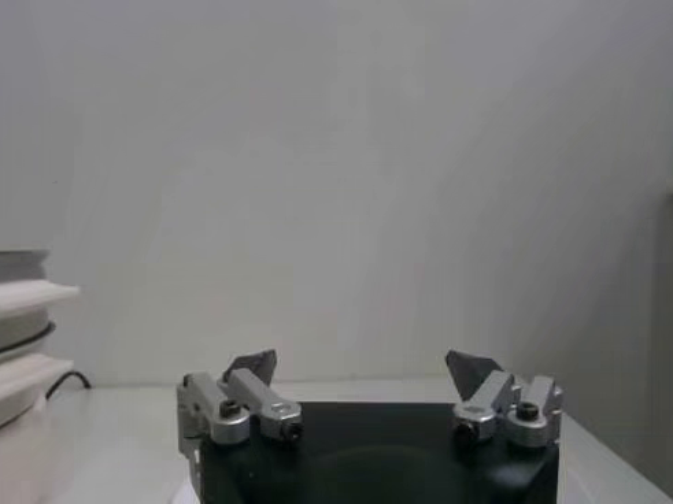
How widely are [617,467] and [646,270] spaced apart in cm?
40.9

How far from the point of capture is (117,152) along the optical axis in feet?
2.242

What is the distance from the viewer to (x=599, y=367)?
71.4 cm

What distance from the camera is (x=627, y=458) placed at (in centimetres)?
73.0

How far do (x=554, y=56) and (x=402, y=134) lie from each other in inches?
10.29

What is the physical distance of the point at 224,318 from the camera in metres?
0.700

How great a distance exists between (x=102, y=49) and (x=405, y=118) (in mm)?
465

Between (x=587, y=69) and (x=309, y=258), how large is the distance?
0.516m

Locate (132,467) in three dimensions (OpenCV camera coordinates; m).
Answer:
(-0.208, 0.220, 0.456)

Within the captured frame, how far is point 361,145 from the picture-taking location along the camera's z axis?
0.683 meters

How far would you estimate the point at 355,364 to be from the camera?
704 mm

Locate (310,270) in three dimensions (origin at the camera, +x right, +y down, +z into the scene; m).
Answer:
(-0.040, 0.029, 0.696)

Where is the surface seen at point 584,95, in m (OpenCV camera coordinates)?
(0.382, -0.241, 0.682)

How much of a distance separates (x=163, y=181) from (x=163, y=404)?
0.327 meters

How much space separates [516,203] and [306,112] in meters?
0.351

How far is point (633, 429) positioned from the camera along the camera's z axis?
724 mm

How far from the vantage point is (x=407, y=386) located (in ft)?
2.138

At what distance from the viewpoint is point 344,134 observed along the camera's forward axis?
682 millimetres
